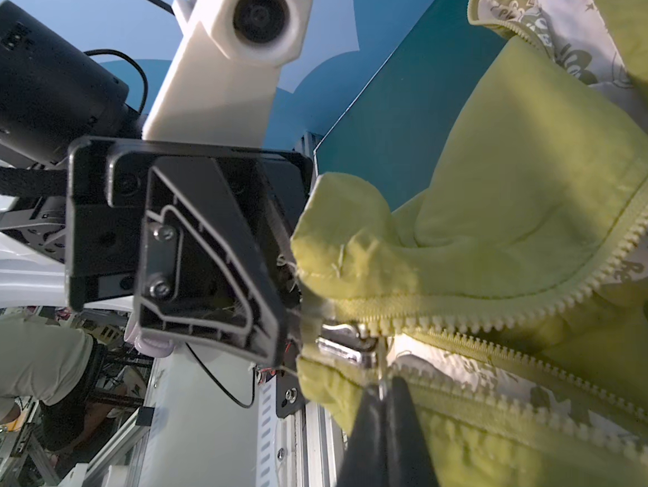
Query: Find the distance between the point at column 396, row 445 and the camera. Tell me briefly.
Result: I'd estimate 2.8 in.
Query: Find the distance between the point at column 372, row 56 and the camera. Tell me briefly.
Result: I'd estimate 21.9 in.
Query: Find the distance between the point at column 542, row 38 and the camera. Tell me briefly.
Result: I'd estimate 8.2 in.
Query: Find the distance between the point at column 615, row 235 and the camera. Tell me briefly.
Result: I'd estimate 4.5 in.
Query: Find the distance between the point at column 331, row 355 and the camera. Tell me briefly.
Result: I'd estimate 4.3 in.
